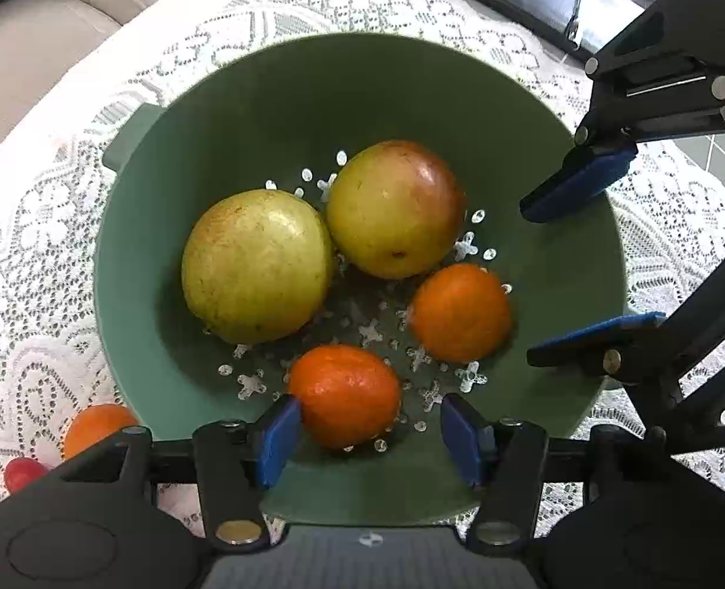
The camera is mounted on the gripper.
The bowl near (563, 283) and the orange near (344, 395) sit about 0.102 meters from each other.
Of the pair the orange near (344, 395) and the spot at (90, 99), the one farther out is the spot at (90, 99).
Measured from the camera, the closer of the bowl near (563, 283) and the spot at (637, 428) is the bowl near (563, 283).
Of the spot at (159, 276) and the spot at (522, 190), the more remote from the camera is the spot at (522, 190).
